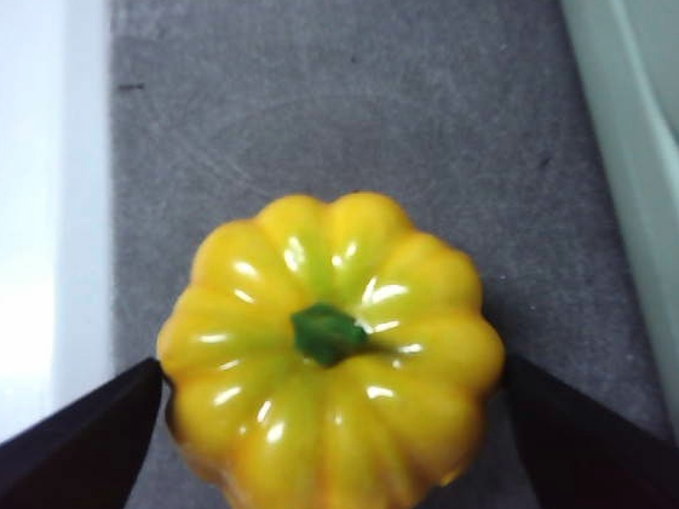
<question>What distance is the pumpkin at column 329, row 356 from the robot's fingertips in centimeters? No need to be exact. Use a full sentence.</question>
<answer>From the end effector fingertips to the pumpkin at column 329, row 356 it is 2 cm.</answer>
